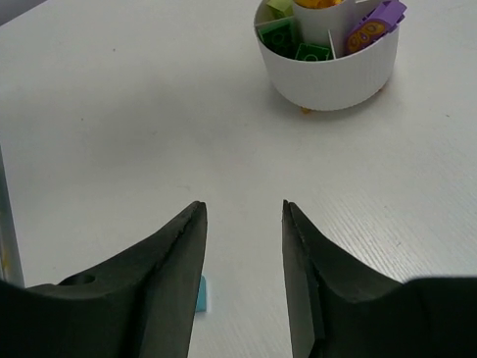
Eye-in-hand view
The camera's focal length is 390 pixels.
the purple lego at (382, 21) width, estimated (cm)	2.3
